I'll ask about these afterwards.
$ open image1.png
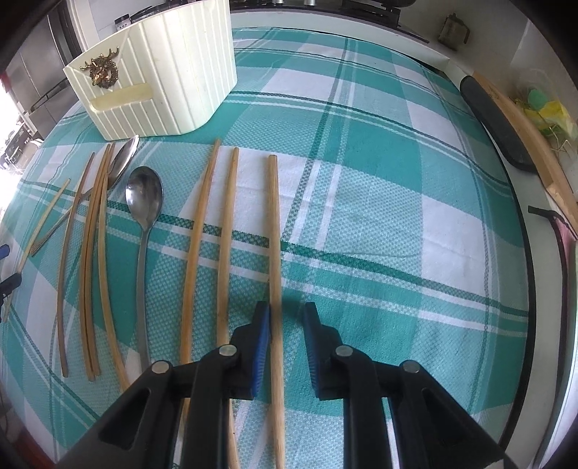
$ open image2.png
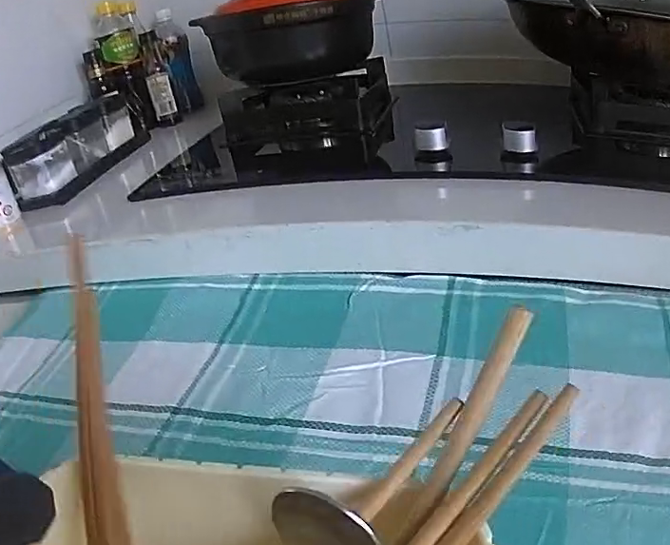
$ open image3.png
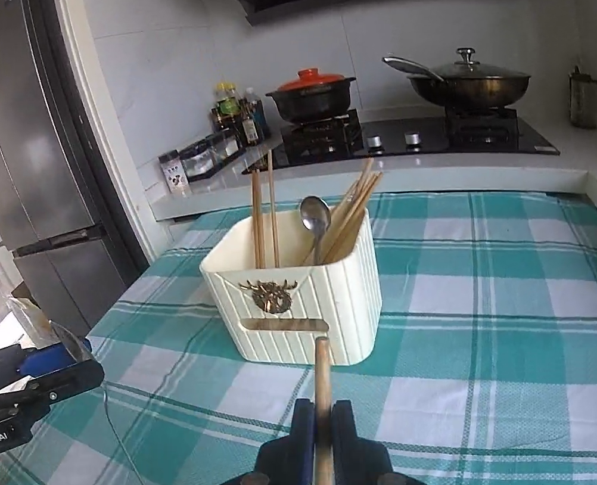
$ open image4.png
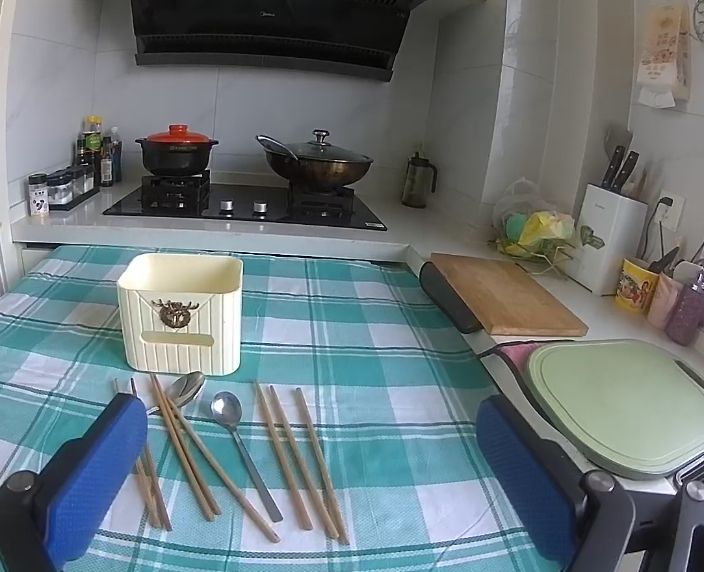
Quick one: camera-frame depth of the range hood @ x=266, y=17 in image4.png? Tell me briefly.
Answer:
Approximately 101.3 centimetres.
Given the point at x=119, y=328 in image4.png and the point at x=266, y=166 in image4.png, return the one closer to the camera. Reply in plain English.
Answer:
The point at x=119, y=328 in image4.png, by the look of it.
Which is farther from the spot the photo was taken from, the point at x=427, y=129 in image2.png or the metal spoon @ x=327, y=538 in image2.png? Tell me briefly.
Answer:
It would be the point at x=427, y=129 in image2.png.
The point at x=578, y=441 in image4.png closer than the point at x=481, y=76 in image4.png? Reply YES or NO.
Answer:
YES.
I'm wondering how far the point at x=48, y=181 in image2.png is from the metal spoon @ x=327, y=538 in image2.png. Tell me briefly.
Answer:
About 69.3 centimetres, straight-line.
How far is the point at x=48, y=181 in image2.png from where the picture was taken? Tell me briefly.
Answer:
70.0 centimetres or so.
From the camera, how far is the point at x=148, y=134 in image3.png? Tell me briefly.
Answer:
Around 94.0 centimetres.
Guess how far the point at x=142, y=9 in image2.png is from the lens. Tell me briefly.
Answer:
About 98.9 centimetres from the camera.
